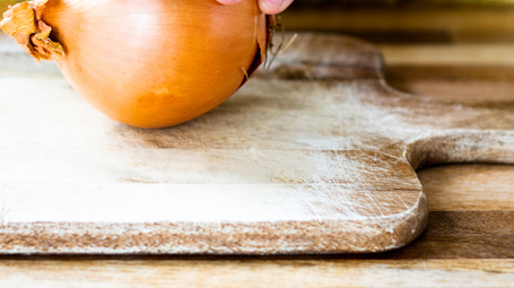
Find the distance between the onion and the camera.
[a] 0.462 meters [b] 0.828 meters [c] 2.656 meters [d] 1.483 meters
a
